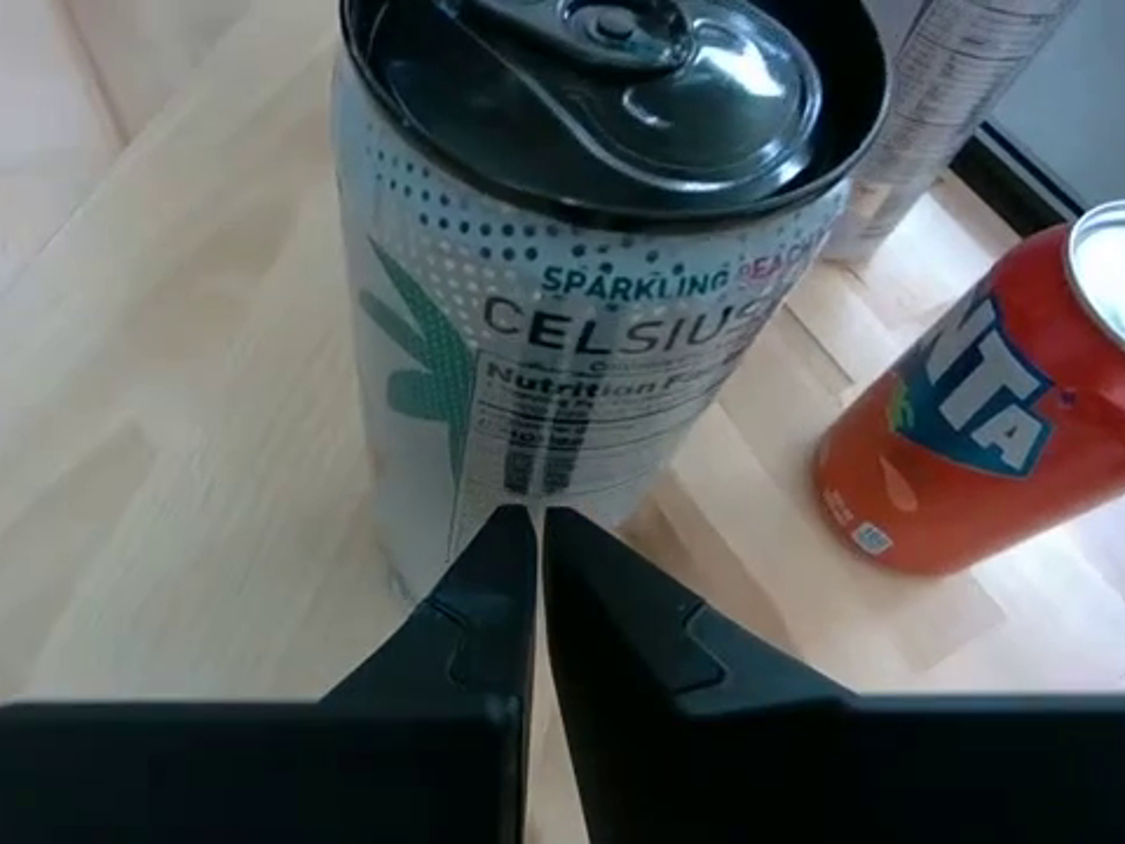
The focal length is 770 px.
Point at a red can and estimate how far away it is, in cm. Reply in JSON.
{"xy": [1055, 397], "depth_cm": 17.5}
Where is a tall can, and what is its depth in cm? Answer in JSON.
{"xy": [596, 151], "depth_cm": 6.5}
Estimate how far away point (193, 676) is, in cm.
18.7
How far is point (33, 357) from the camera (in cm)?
22.6
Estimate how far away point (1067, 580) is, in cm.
26.8
